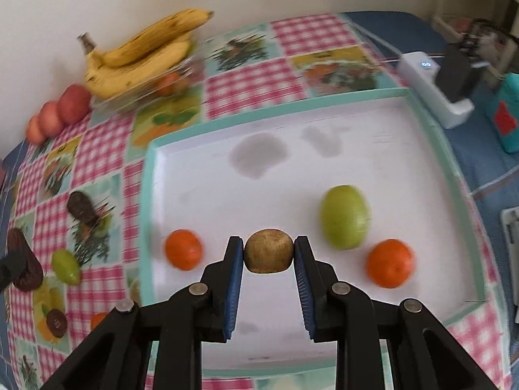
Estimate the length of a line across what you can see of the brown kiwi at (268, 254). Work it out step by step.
Real size ≈ 2.2 cm
Endpoints: (268, 228), (268, 274)
Size in pixels = 274 − 228 = 46 px
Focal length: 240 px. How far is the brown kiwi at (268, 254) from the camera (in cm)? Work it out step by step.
Depth = focal length × real size ÷ size in pixels = 240 × 2.2 ÷ 46 = 11.5 cm
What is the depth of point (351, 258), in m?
0.185
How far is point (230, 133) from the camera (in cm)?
24.8
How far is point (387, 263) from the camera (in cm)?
15.1
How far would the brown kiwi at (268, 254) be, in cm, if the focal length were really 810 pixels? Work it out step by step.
Depth = focal length × real size ÷ size in pixels = 810 × 2.2 ÷ 46 = 38.7 cm
